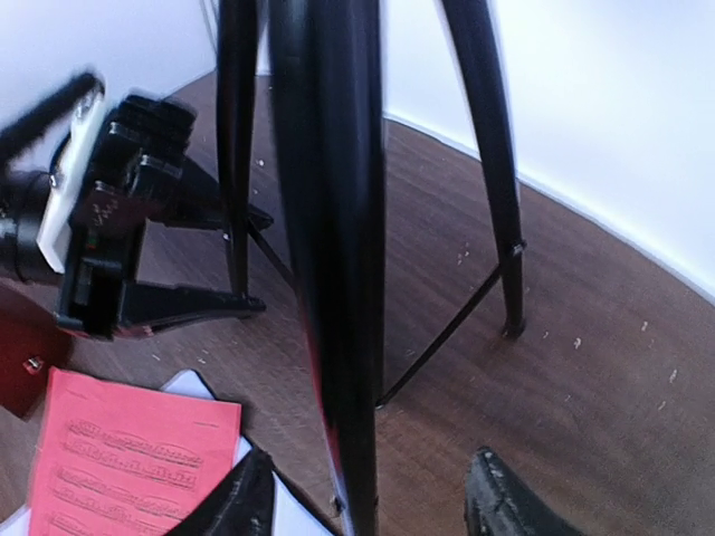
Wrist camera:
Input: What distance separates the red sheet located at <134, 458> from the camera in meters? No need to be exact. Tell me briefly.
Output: The red sheet located at <134, 458> sits about 0.25m away.
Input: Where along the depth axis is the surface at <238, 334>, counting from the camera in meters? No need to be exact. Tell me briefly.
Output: Roughly 0.32m from the viewpoint.
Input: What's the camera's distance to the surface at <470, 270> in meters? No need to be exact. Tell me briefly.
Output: 0.35m from the camera.
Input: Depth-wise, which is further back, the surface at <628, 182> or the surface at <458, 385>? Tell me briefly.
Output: Looks like the surface at <628, 182>.
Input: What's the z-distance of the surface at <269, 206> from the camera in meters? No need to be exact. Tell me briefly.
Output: It's about 0.41m away.
